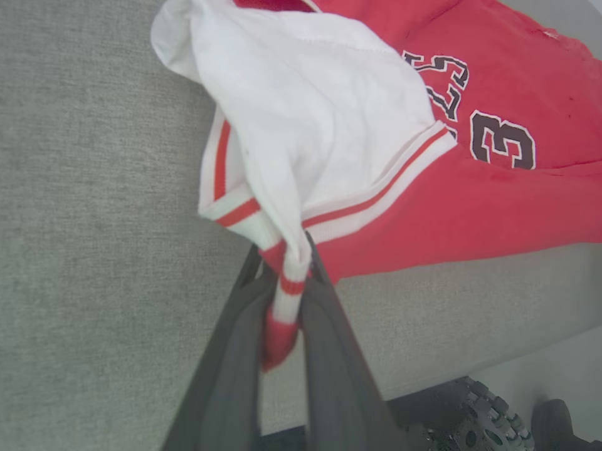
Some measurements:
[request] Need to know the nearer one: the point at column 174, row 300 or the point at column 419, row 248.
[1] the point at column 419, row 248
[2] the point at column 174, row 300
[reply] 2
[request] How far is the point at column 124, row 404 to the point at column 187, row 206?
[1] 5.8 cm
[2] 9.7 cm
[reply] 2
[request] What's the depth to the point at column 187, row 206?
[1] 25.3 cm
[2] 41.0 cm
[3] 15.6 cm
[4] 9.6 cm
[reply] 3
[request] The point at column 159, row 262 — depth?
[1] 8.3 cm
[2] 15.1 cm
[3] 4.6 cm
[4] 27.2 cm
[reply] 2
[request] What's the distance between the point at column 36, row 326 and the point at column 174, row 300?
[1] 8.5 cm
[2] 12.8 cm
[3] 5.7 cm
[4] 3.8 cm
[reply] 3
